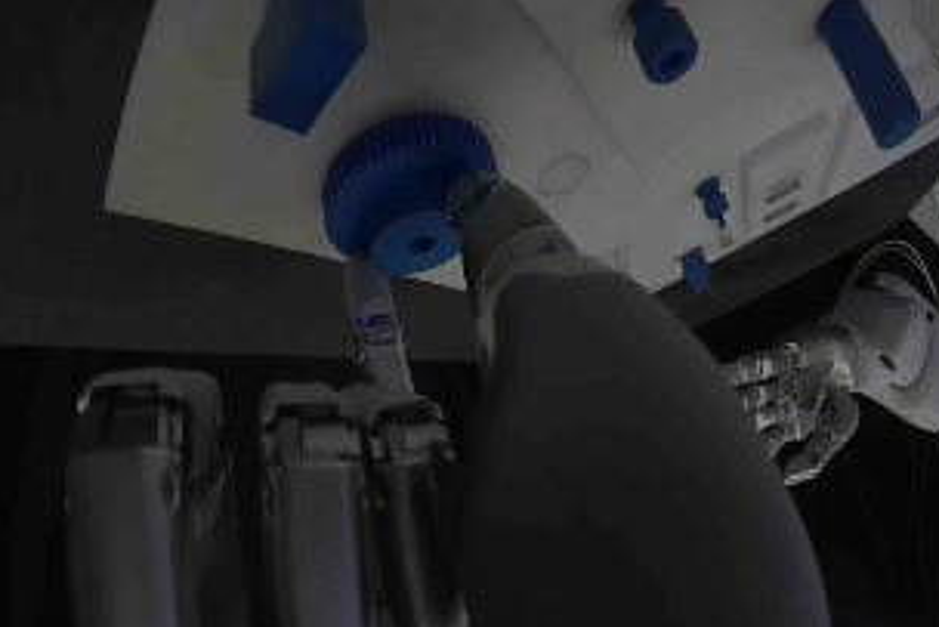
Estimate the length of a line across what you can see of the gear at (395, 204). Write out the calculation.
Physical size ≈ 4.9 cm
Opposite edges: (370, 260), (439, 111)
Apparent size = √((439 - 370)² + (260 - 111)²) = 164 px
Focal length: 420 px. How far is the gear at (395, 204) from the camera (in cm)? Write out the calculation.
Distance from the camera = focal length × physical size / apparent size = 420 × 4.9 / 164 = 12.5 cm
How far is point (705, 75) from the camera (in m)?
0.106
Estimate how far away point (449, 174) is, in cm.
12.1
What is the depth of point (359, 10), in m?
0.064
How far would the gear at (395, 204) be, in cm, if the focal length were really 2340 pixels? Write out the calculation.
Distance from the camera = focal length × physical size / apparent size = 2340 × 4.9 / 164 = 69.9 cm
